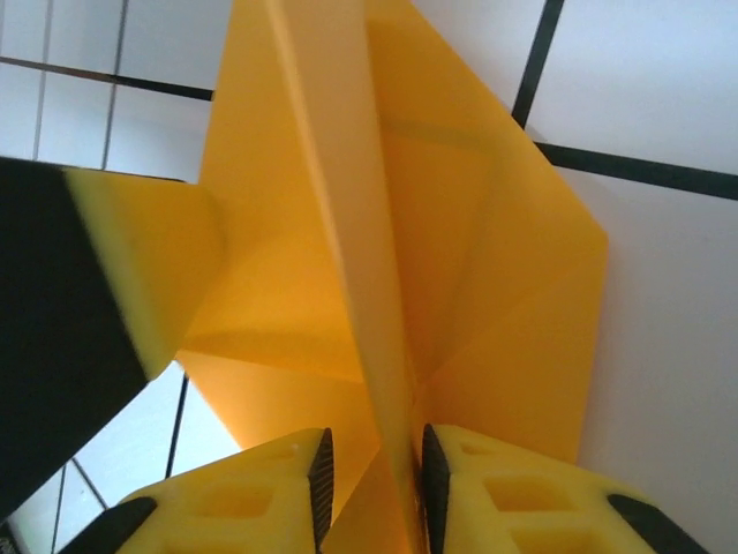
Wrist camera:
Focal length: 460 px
(1) Distance of the point at (326, 264) from the lens? Report lengths in centimeters.
Solution: 12.4
(2) How much distance separates the camera from the point at (447, 197)? Report lengths in centimeters.
Solution: 10.4
(3) How far is the point at (495, 240) from me, looking through this camera? Report lengths in centimeters.
Solution: 9.8
(4) What's the camera's distance to the point at (68, 105)? Report lengths in centimeters.
Solution: 24.9
(5) How far is the point at (326, 264) located from the point at (409, 157)? Report lengths in centimeters.
Solution: 3.6
